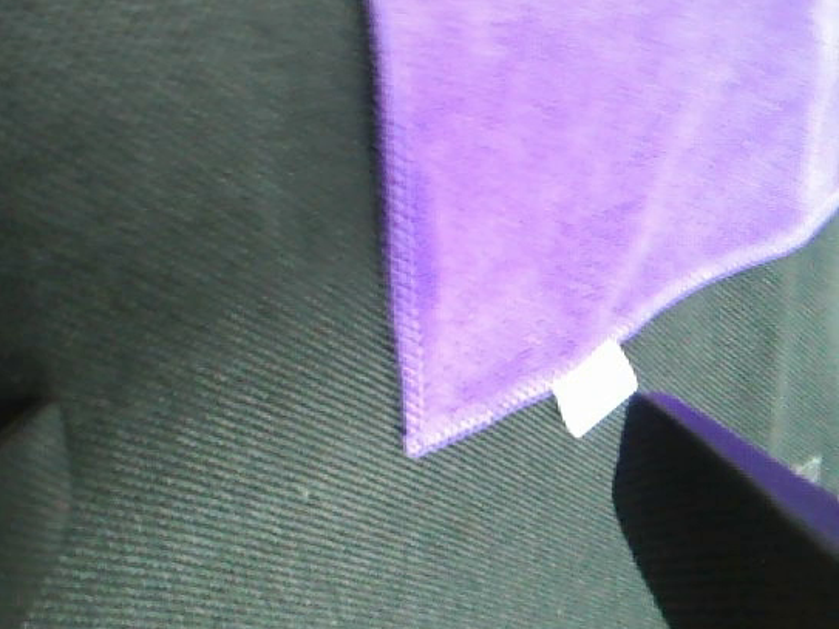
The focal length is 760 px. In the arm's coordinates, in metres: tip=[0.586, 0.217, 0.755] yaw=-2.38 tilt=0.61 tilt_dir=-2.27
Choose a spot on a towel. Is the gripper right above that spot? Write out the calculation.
Towel: pixel (592, 146)
Where the gripper would land: (255, 383)
Error right in the picture ≈ 0.094 m
Error up in the picture ≈ 0.036 m
Picture right, in the arm's axes = (cos(yaw), sin(yaw)) = (cos(-2.38), sin(-2.38)) = (-0.724, -0.690)
Picture up, in the arm's axes = (-sin(yaw), cos(yaw)) = (0.690, -0.724)
Move = error right · picture right + error up · picture up = 0.094 · (-0.724, -0.690) + 0.036 · (0.690, -0.724) = (-0.043, -0.091) m
Target = tip + move = (0.586, 0.217) + (-0.043, -0.091) = (0.543, 0.126) m
Distance to move = √((-0.043)² + (-0.091)²) = 0.101 m
Lined up (within 0.02 m)? 0.101 ≥ 0.02, so no
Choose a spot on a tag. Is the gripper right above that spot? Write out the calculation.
Tag: pixel (592, 388)
Where the gripper would land: (255, 383)
Error right in the picture ≈ 0.098 m
Error up in the picture ≈ -0.027 m
Picture right, in the arm's axes = (cos(yaw), sin(yaw)) = (cos(-2.38), sin(-2.38)) = (-0.724, -0.690)
Picture up, in the arm's axes = (-sin(yaw), cos(yaw)) = (0.690, -0.724)
Move = error right · picture right + error up · picture up = 0.098 · (-0.724, -0.690) + (-0.027) · (0.690, -0.724) = (-0.090, -0.048) m
Target = tip + move = (0.586, 0.217) + (-0.090, -0.048) = (0.496, 0.169) m
Distance to move = √((-0.090)² + (-0.048)²) = 0.102 m
Lined up (within 0.02 m)? 0.102 ≥ 0.02, so no
